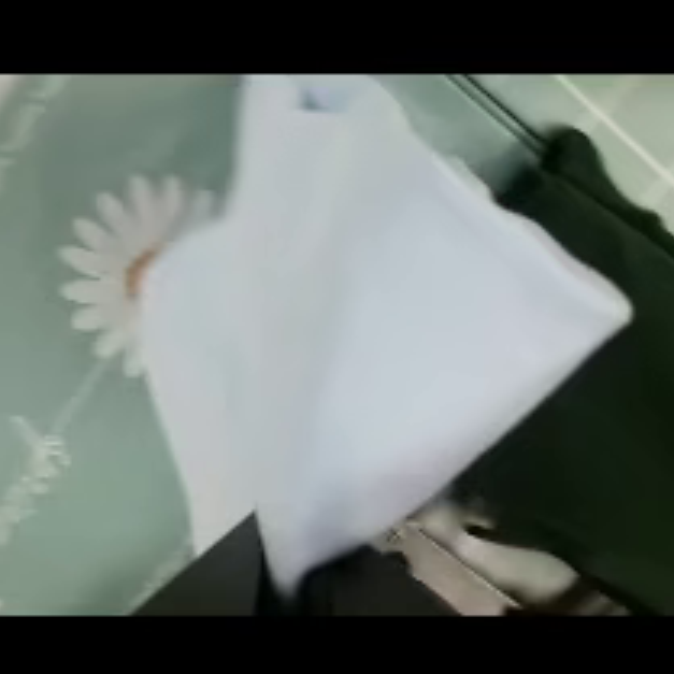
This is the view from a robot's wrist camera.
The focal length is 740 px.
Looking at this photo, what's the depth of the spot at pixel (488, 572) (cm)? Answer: roughly 47.2cm
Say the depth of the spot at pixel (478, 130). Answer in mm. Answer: roughly 407mm
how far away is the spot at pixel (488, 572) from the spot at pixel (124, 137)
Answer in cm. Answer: roughly 34.5cm
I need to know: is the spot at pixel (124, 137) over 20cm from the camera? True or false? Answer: true
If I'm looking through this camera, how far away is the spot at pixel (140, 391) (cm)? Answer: roughly 45.2cm
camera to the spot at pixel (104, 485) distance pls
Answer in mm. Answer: roughly 470mm
